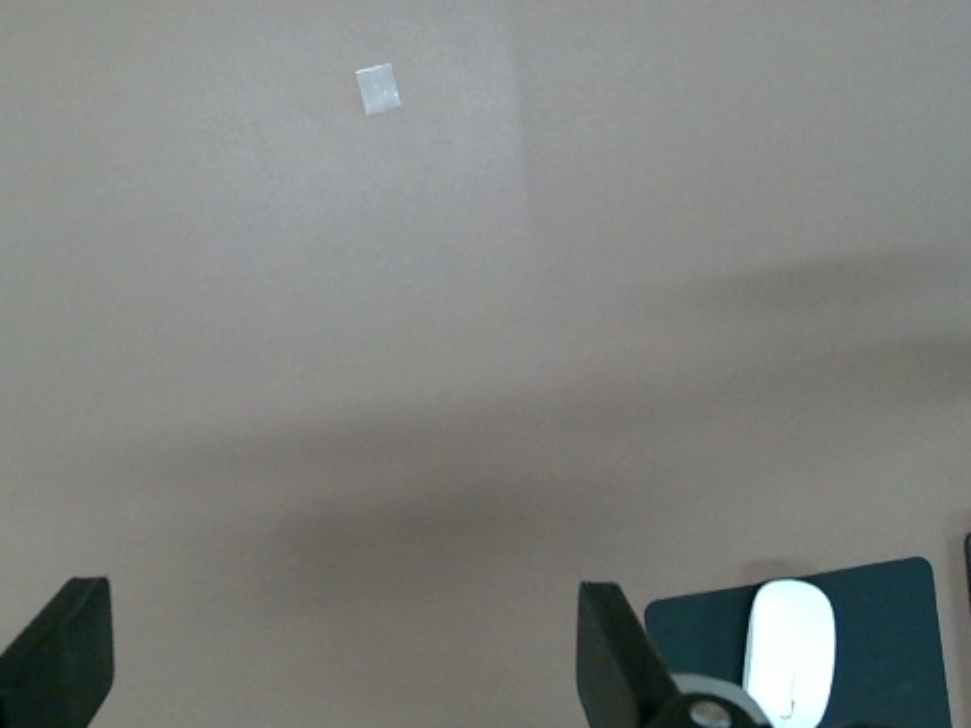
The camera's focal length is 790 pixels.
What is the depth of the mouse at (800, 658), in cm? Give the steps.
True span ≈ 6.1 cm
Edges: (745, 653), (832, 661)
Span in the image = √((832 - 745)² + (661 - 653)²) = 87 px
Depth = focal length · true span / span in the image = 790 · 6.1 / 87 = 55.4 cm
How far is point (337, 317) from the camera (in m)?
0.54
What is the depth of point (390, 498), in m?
0.55
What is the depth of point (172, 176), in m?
0.53
